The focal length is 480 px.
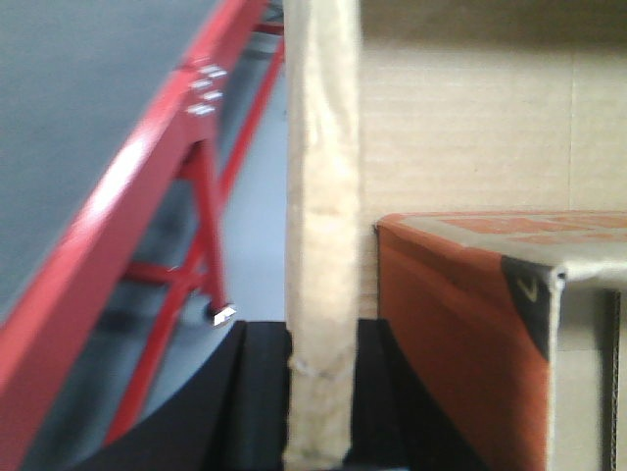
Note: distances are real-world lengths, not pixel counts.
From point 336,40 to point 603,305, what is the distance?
0.237m

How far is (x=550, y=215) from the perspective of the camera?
238 millimetres

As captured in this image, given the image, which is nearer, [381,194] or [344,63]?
[344,63]

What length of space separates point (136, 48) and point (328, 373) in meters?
0.758

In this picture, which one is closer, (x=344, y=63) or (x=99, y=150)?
(x=344, y=63)

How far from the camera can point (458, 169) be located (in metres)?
0.253

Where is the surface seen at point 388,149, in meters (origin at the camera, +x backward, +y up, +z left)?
(-0.248, 0.033, -0.044)

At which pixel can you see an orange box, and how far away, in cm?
(460, 335), 13.5 cm

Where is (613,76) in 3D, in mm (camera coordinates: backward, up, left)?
(-254, 72, -163)

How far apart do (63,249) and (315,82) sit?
1.593ft

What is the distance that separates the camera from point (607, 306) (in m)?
0.255

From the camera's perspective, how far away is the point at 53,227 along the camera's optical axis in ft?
1.709

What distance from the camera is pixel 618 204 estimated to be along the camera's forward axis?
24.9 centimetres

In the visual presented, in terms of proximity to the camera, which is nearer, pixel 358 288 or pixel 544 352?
pixel 358 288

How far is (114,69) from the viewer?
712 mm

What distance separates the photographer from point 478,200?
251 millimetres

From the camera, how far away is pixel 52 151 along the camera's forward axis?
595 millimetres
